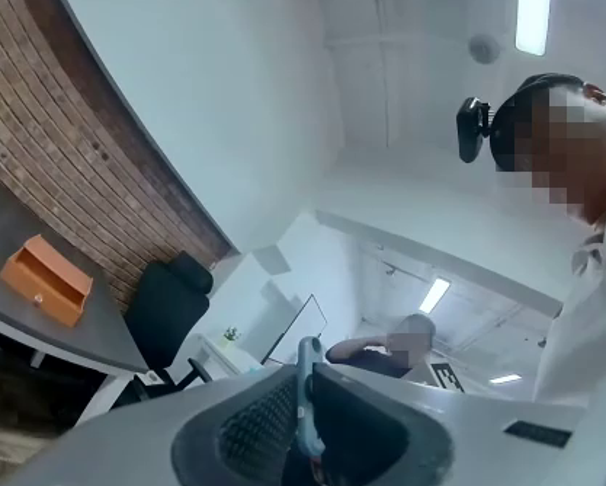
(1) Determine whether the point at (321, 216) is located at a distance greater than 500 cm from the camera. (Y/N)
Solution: N
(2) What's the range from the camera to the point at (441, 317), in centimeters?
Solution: It's about 400.7 cm away.
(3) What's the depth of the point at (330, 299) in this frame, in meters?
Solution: Roughly 3.508 m.
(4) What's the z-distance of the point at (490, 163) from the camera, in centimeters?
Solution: Somewhere near 160.3 cm.
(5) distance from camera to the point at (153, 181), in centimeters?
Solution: Roughly 106.4 cm from the viewpoint.
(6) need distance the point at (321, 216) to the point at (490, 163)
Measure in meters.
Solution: 1.636 m
